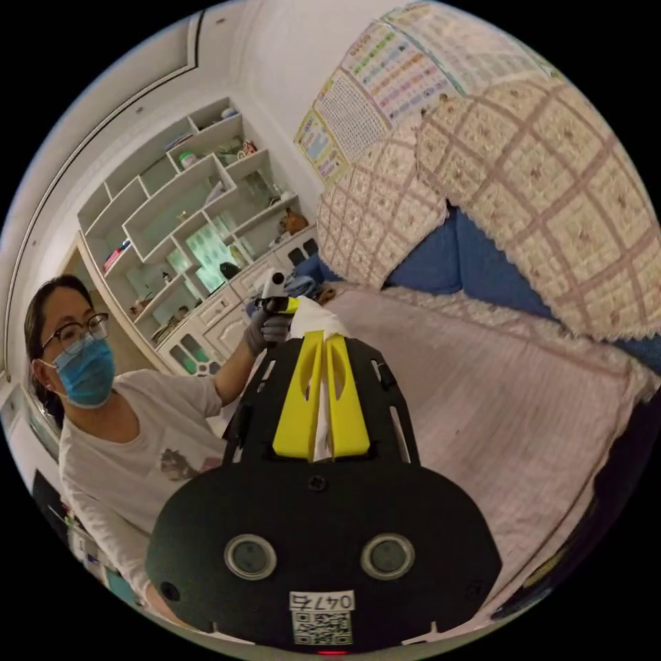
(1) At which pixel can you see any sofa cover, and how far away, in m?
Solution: (480, 399), 0.32 m
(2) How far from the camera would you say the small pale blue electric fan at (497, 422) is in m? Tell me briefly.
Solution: This photo doesn't show any small pale blue electric fan.
